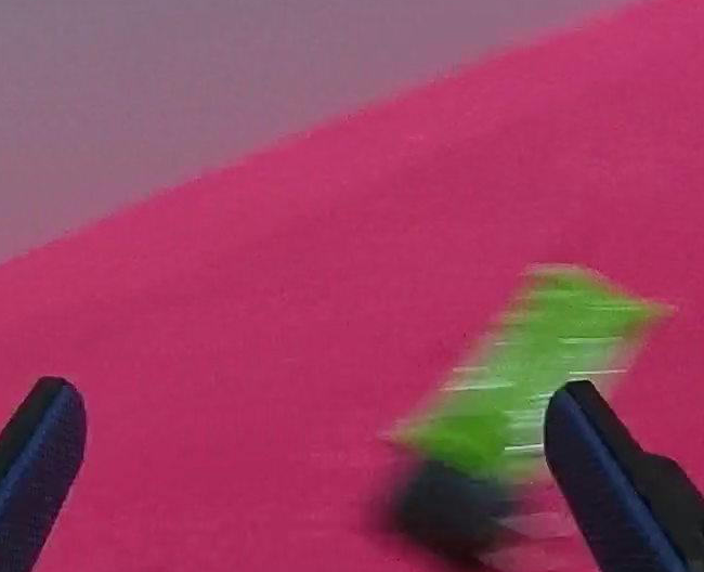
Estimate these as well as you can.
How far does the green packet at [523, 375] lie from the point of view of this shot? -> Its depth is about 23.5 centimetres.
How far does the pink bench at [701, 159] lie from the point of view of this shot? -> Its depth is about 28.9 centimetres.
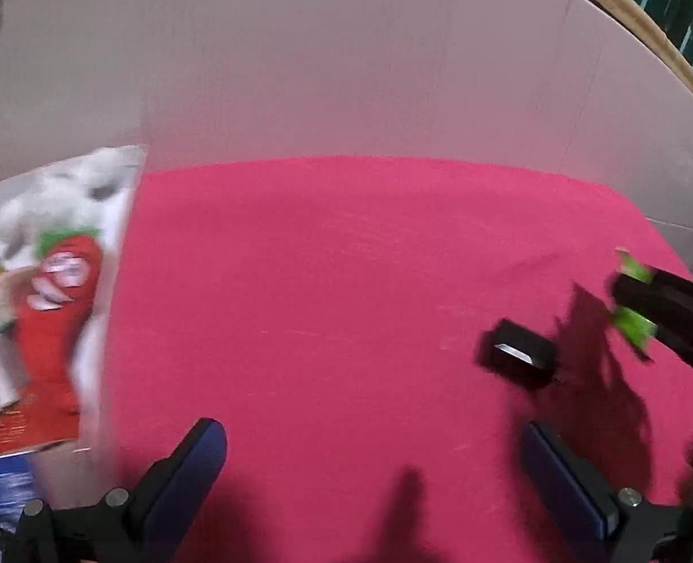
How far does pixel [451, 184] lie from the point of view of this shot? -> Its depth is about 32.7 centimetres.
How far does pixel [637, 390] lie from the point of view of this shot? -> Its depth is about 19.2 centimetres.
